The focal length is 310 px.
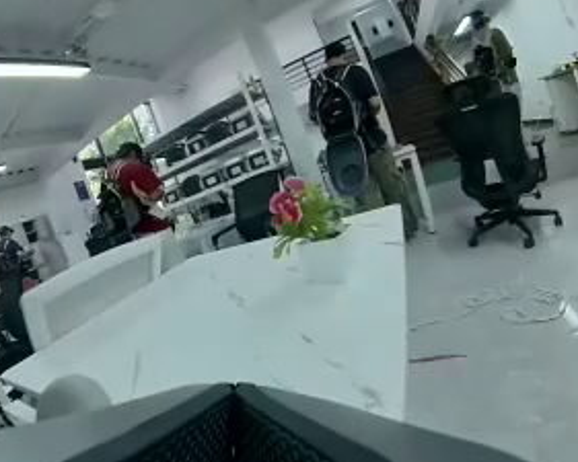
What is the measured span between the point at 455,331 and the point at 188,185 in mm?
3195

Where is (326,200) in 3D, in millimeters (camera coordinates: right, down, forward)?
(51, -42, 429)

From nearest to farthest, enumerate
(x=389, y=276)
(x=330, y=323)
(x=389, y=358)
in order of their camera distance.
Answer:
(x=389, y=358) < (x=330, y=323) < (x=389, y=276)

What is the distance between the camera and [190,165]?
3493 mm

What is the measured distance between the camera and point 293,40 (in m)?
7.75

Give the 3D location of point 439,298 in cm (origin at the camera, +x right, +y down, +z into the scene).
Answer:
(85.0, 37.6, 168.8)

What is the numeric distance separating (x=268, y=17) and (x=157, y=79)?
5.393 feet

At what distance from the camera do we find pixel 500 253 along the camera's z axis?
6.181 ft

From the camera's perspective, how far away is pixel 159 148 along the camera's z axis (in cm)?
361.3

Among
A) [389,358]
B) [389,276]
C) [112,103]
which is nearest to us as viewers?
[389,358]

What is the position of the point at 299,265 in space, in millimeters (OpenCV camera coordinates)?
(20, 66, 585)

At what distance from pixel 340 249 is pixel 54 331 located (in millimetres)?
629

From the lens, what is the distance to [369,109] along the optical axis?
2.18 meters

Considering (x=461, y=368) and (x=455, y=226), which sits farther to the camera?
(x=455, y=226)

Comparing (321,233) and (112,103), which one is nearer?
(321,233)

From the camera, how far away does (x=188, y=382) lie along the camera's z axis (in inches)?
11.75

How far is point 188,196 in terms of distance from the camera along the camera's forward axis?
11.979 feet

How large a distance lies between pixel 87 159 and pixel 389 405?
636.8 cm

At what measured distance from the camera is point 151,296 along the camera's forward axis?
0.70 m

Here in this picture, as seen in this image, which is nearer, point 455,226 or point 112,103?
point 455,226

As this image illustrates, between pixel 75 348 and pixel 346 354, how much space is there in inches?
20.32

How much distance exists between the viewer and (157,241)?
33.60 inches

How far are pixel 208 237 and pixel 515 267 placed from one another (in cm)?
230.6
